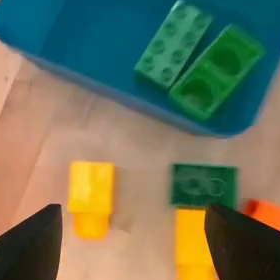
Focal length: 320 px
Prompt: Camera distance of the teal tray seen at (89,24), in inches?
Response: approximately 11.1 inches

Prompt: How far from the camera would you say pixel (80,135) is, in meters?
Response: approximately 0.267 meters

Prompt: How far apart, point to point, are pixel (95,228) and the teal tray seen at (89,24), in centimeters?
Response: approximately 17.2 centimeters

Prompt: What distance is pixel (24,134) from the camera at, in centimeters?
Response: approximately 26.7 centimeters

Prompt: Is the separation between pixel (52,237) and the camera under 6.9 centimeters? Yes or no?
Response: no

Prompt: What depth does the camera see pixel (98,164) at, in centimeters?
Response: approximately 23.2 centimeters

